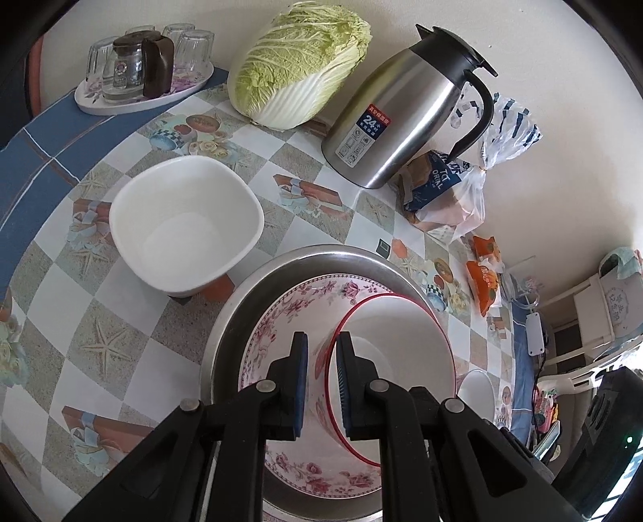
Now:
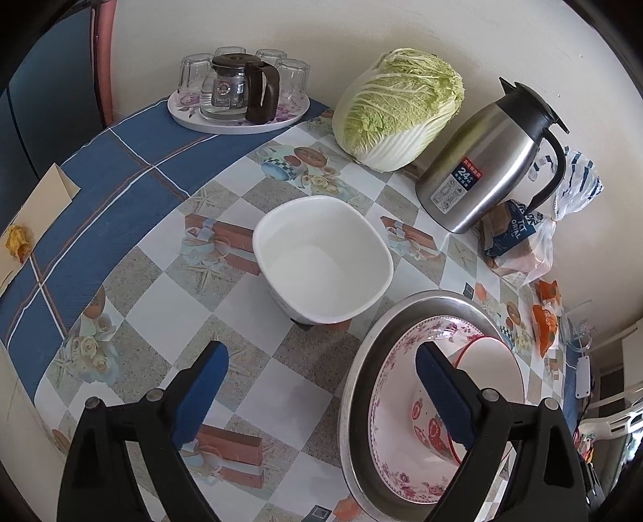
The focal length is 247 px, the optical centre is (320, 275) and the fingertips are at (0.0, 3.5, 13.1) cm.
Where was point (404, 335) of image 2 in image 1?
[278, 299]
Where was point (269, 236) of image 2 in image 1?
[127, 205]
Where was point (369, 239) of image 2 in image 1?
[239, 195]
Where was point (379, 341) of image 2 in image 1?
[249, 308]
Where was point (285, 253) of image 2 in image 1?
[157, 224]
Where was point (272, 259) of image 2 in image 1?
[140, 231]
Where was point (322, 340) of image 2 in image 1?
[201, 314]
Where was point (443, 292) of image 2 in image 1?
[337, 246]
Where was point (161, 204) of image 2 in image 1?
[55, 194]
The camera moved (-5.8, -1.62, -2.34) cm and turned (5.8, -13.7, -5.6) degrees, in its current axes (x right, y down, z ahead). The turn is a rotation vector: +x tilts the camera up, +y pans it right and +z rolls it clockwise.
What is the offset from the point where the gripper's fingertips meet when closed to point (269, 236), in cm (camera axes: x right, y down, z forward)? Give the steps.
In image 1: (127, 205)
Lens distortion: too large to triangulate
Estimated depth ≈ 19.8 cm
Right of the camera ≈ -4.2 cm
Down from the camera ≈ -3.3 cm
Offset = (right, down, depth) − fingertips = (-4.2, -3.3, 19.8) − (0.0, 3.5, 13.1) = (-4.2, -6.8, 6.7) cm
Between the fingers? no
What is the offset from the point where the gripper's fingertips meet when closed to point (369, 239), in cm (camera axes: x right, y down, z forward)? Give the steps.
In image 1: (239, 195)
Lens distortion: too large to triangulate
Estimated depth ≈ 22.3 cm
Right of the camera = (x − centre x) × depth ÷ focal length = (369 − 320) × 22.3 ÷ 247 = 4.4 cm
Down from the camera = (y − centre y) × depth ÷ focal length = (239 − 275) × 22.3 ÷ 247 = -3.3 cm
Offset = (right, down, depth) − fingertips = (4.4, -3.3, 22.3) − (0.0, 3.5, 13.1) = (4.4, -6.8, 9.2) cm
Between the fingers? no
